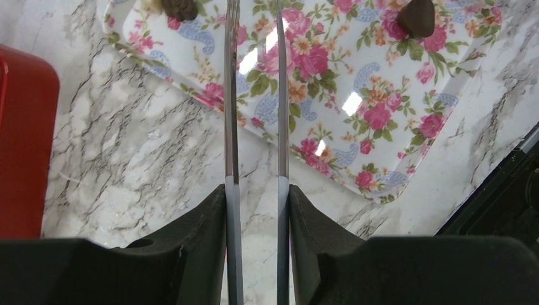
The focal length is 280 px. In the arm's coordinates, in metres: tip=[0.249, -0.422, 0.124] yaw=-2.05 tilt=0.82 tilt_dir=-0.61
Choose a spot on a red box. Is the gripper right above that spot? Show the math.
Red box: pixel (28, 76)
Where the gripper would land: (247, 168)
Gap right in the image ≈ -0.155 m
Gap up in the image ≈ 0.072 m
Image right, in the arm's axes = (cos(yaw), sin(yaw)) = (cos(-2.05), sin(-2.05)) = (-0.461, -0.887)
Image up, in the arm's axes = (-sin(yaw), cos(yaw)) = (0.887, -0.461)
Move = gap right × image right + gap up × image up = -0.155 × (-0.461, -0.887) + 0.072 × (0.887, -0.461) = (0.135, 0.104) m
New position = tip + move = (0.249, -0.422) + (0.135, 0.104) = (0.384, -0.318) m
Length of the move = √(0.135² + 0.104²) = 0.170 m
Lined up (within 0.02 m)? 0.170 ≥ 0.02, so no
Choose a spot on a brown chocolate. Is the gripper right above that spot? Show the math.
Brown chocolate: pixel (416, 14)
Where the gripper would land: (247, 168)
Gap right in the image ≈ 0.144 m
Gap up in the image ≈ 0.133 m
Image right, in the arm's axes = (cos(yaw), sin(yaw)) = (cos(-2.05), sin(-2.05)) = (-0.461, -0.887)
Image up, in the arm's axes = (-sin(yaw), cos(yaw)) = (0.887, -0.461)
Move = gap right × image right + gap up × image up = 0.144 × (-0.461, -0.887) + 0.133 × (0.887, -0.461) = (0.052, -0.189) m
New position = tip + move = (0.249, -0.422) + (0.052, -0.189) = (0.301, -0.611) m
Length of the move = √(0.052² + (-0.189)²) = 0.196 m
Lined up (within 0.02 m)? 0.196 ≥ 0.02, so no
